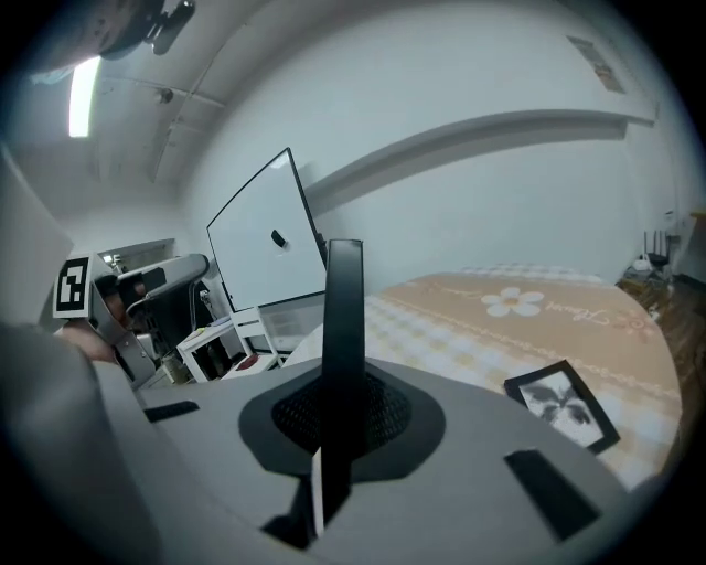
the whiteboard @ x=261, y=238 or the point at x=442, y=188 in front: the point at x=442, y=188
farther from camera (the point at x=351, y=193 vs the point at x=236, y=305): the point at x=236, y=305
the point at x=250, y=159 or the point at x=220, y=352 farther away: the point at x=220, y=352
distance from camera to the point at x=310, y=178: 0.889 metres
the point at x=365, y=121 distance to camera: 0.688 metres
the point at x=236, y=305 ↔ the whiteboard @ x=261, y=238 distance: 0.738 metres
